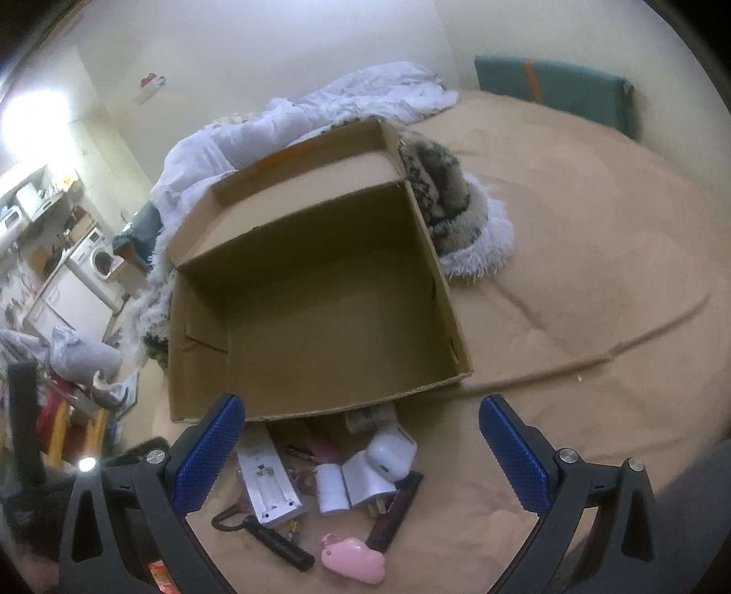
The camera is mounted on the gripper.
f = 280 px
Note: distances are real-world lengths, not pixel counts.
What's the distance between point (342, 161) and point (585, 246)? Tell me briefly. Point (342, 161) and point (585, 246) sit about 36.3 cm from each other.
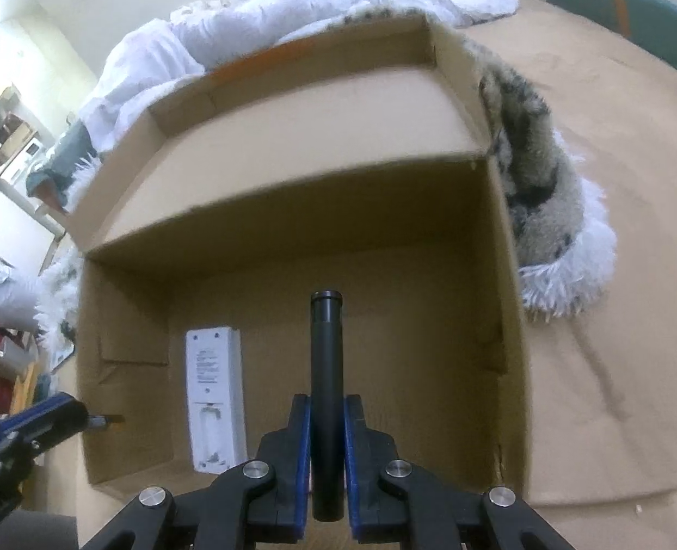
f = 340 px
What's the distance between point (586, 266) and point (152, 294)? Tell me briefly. Point (586, 266) and point (152, 294) sit about 36.6 cm from each other.
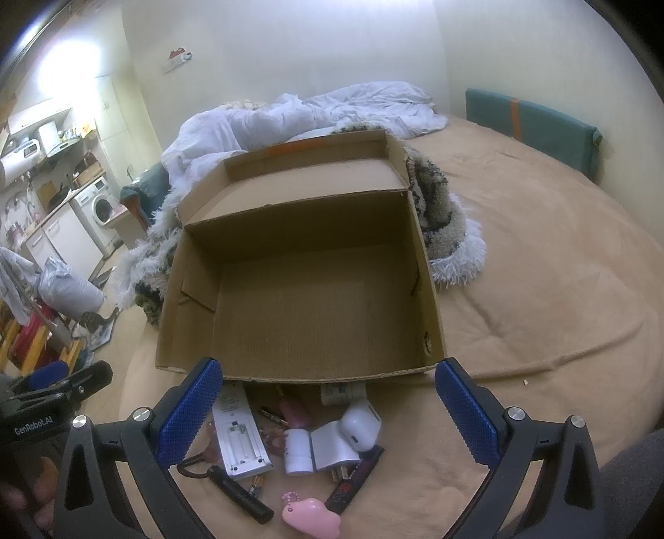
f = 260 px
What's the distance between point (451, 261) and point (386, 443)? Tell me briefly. Point (451, 261) and point (386, 443) sit about 24.6 cm from each other.
